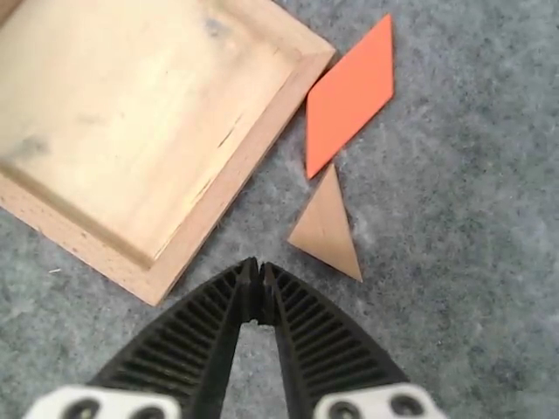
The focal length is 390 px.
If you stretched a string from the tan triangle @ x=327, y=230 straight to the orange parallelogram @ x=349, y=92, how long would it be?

6cm

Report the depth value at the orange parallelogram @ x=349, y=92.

16cm

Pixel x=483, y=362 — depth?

16cm

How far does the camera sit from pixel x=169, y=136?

15cm

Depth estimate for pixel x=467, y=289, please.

17cm

